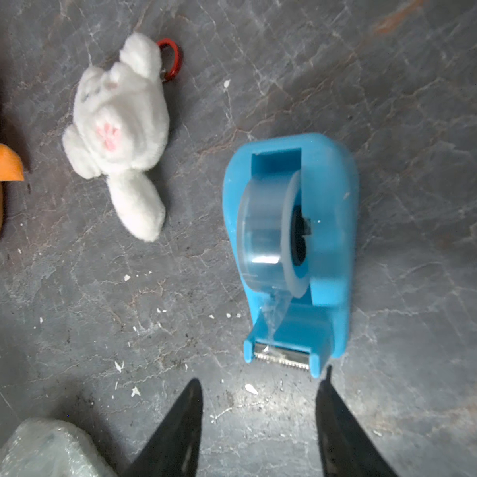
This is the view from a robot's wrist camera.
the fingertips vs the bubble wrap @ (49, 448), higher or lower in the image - Higher
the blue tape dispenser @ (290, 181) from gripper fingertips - 72 mm
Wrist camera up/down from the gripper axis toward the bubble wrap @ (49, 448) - Down
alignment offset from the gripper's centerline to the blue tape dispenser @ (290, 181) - Right: 9 mm, up: 60 mm
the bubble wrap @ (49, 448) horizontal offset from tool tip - Left: 186 mm
